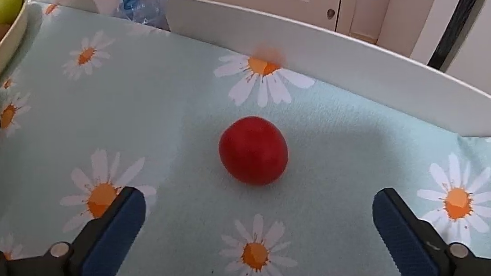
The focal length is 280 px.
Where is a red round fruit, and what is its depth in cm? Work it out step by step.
Position in the image: (253, 151)
Edges: (229, 126), (279, 177)
Size in pixels = sqrt((279 - 229)**2 + (177 - 126)**2) = 71 px
True size ~ 3.3 cm
Distance from the camera = focal length * true size / size in pixels = 280 * 3.3 / 71 = 13.0 cm
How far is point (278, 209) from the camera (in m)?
0.128
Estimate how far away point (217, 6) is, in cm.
15.7
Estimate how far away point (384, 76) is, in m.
0.137
